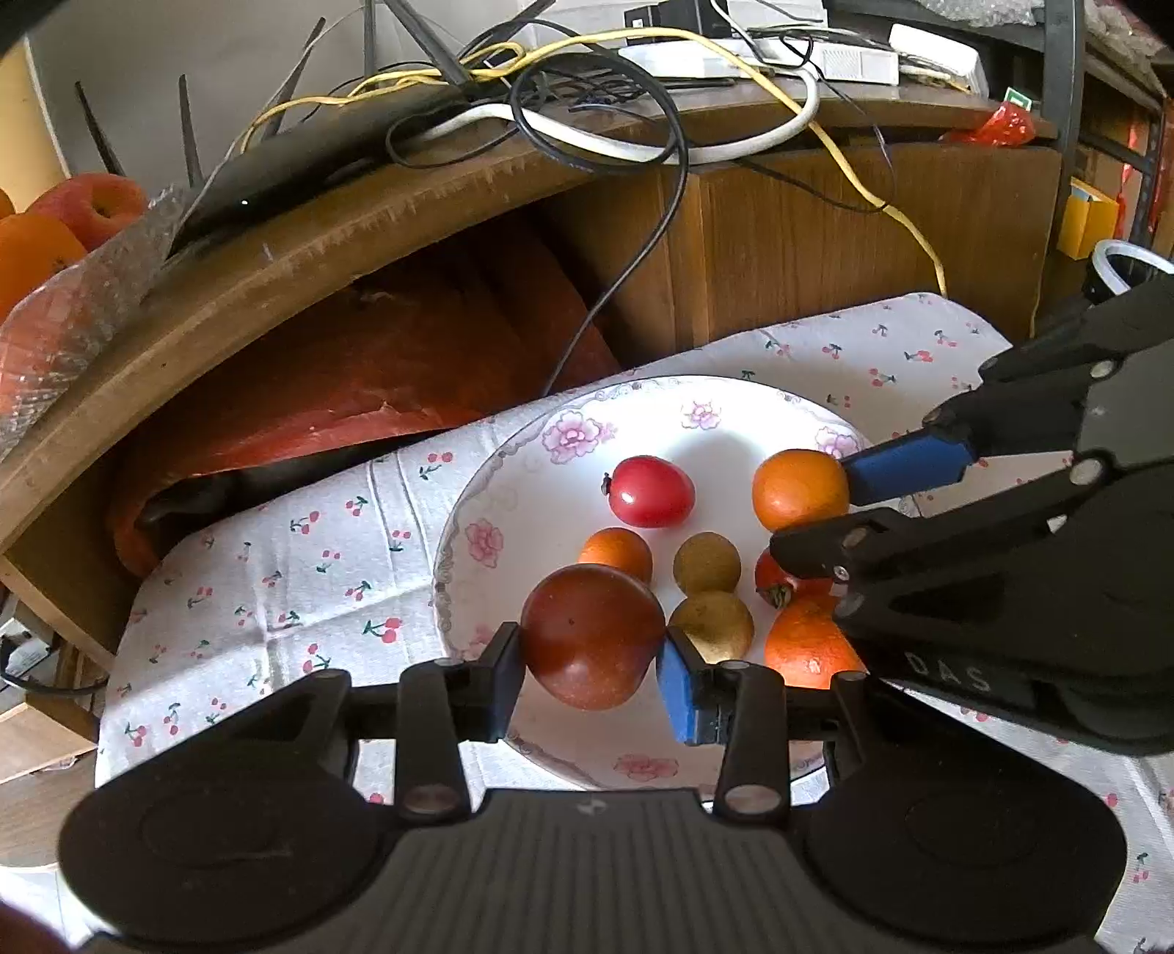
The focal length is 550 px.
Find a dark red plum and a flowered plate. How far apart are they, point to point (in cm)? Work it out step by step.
Dark red plum: at (592, 636), depth ≈ 13.4 cm
Flowered plate: at (514, 498), depth ≈ 23.0 cm
Offset across the image ≈ 4.9 cm
Depth offset = 23.0 - 13.4 = 9.6 cm
Total distance = √(offset across the image² + depth offset²) = √(4.9² + 9.6²) = 10.8 cm
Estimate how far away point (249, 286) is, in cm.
15.4
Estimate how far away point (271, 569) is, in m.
0.25
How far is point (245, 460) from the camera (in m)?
0.25
